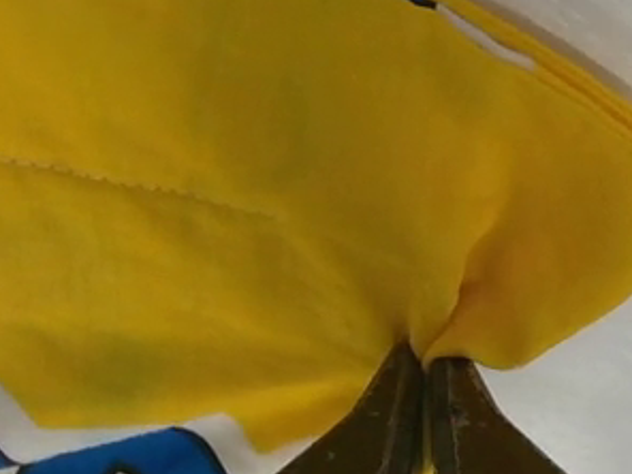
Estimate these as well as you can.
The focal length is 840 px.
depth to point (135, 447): 163 mm
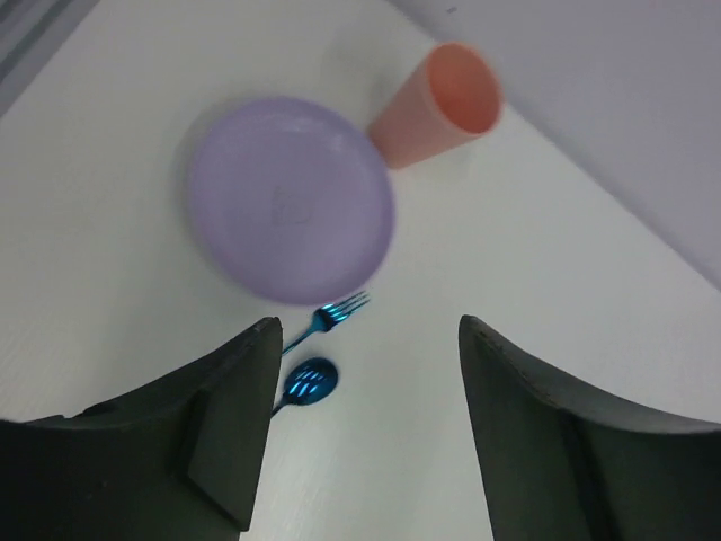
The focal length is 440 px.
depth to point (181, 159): 385 mm
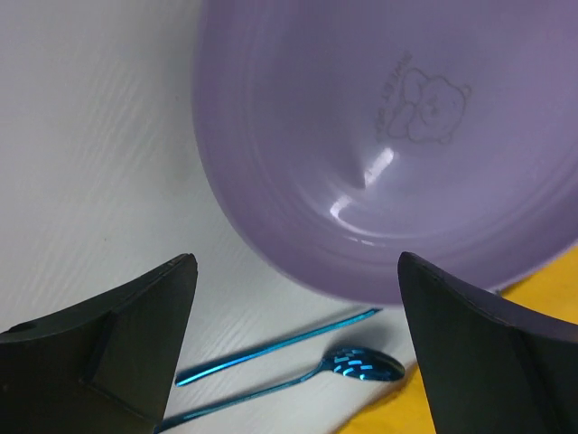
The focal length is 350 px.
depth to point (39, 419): 64 mm
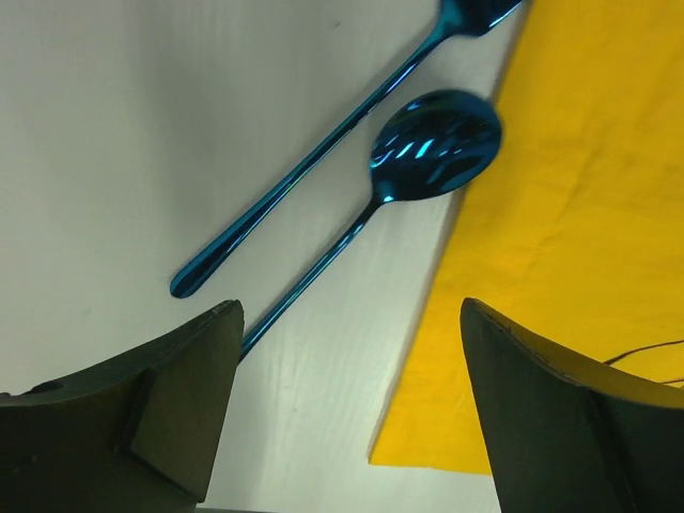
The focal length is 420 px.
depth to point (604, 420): 64 mm
